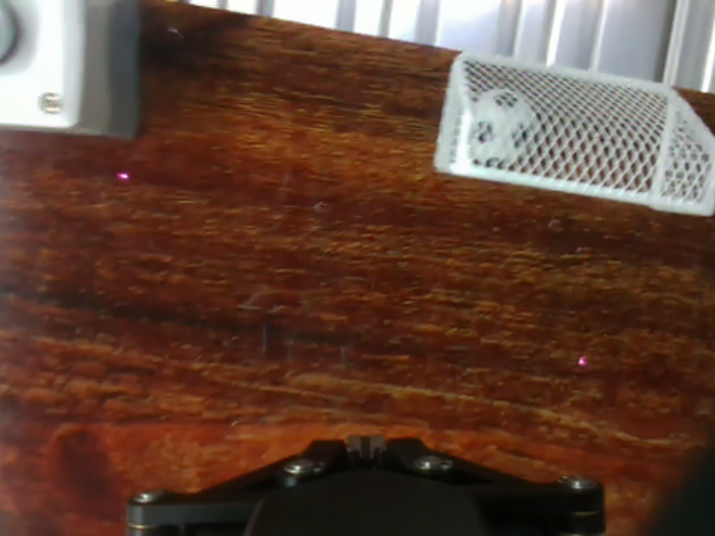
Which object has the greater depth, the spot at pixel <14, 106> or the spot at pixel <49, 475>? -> The spot at pixel <49, 475>.
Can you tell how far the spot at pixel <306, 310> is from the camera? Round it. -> 0.35 metres.
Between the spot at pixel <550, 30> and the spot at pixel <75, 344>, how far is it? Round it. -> 0.29 metres.
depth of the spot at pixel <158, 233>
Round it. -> 0.35 metres.
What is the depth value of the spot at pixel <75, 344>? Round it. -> 0.35 metres.
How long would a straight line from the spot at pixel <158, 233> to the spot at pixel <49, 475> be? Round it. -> 0.14 metres.
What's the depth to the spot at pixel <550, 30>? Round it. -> 0.33 metres.
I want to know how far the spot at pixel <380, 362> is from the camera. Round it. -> 0.35 metres.
